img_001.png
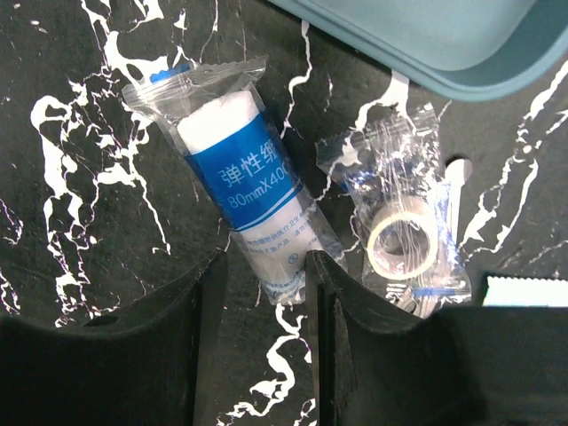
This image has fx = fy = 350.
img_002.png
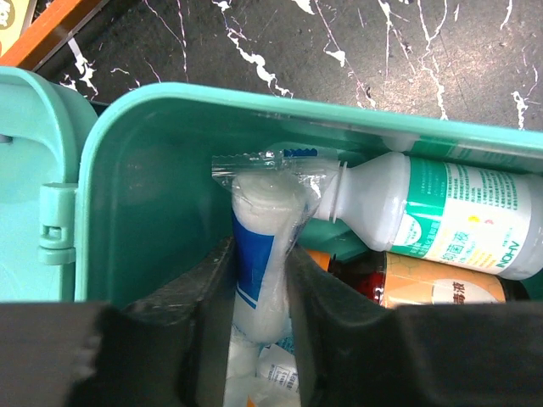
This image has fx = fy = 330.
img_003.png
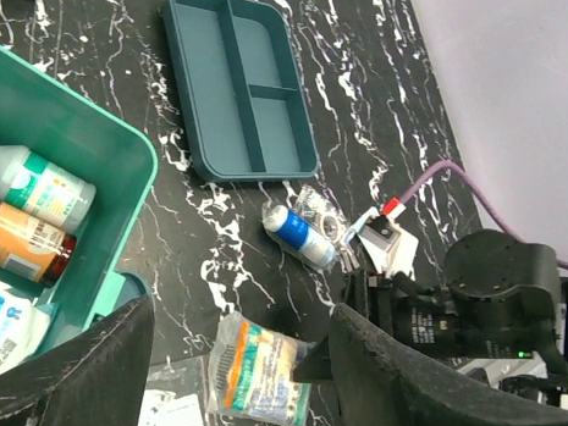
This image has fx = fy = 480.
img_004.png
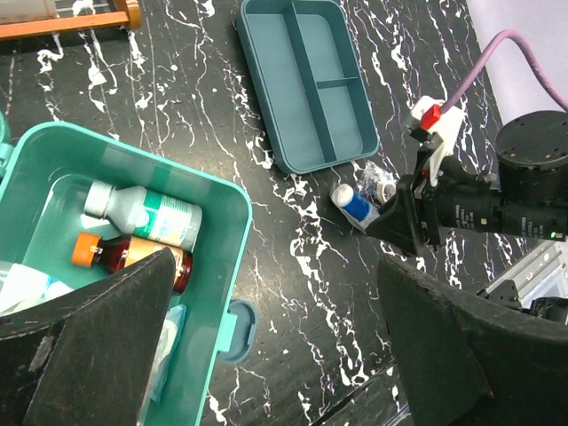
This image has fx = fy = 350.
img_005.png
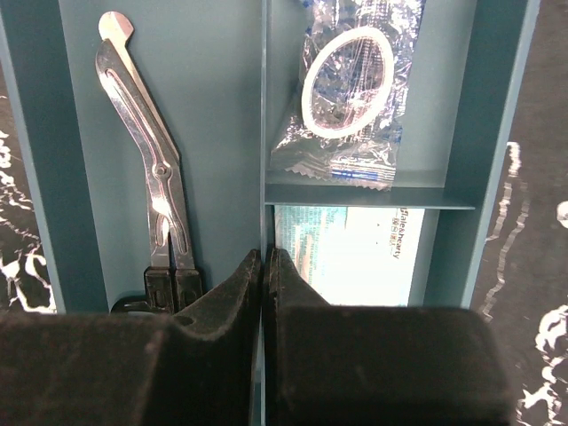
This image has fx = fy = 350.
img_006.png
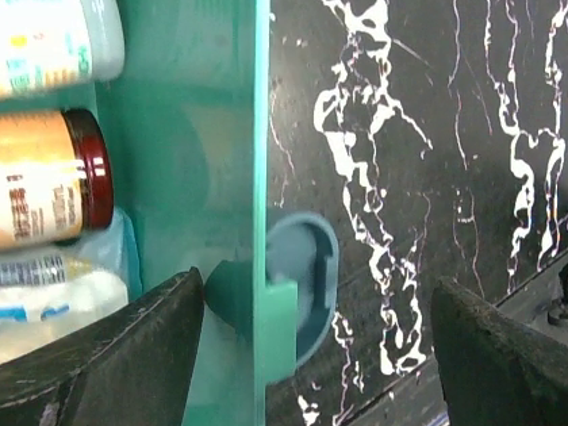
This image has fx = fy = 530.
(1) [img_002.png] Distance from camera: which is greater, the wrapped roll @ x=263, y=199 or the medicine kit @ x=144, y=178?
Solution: the wrapped roll
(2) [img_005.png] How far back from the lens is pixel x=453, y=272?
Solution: 13.8 centimetres
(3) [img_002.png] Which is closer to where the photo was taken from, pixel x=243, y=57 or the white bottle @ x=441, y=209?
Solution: the white bottle @ x=441, y=209
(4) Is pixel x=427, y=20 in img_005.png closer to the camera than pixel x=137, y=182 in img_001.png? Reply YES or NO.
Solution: YES
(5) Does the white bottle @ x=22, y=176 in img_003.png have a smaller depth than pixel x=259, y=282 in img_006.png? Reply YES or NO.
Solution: NO
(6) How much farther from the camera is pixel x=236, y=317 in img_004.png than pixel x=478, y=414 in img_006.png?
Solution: 15.6 centimetres
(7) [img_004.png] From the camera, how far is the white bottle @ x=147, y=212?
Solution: 30.6 centimetres
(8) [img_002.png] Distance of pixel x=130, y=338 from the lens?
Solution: 4.2 centimetres
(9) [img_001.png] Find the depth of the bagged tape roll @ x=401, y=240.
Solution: 14.3 centimetres
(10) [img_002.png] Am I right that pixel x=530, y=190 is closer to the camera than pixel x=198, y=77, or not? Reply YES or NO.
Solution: YES
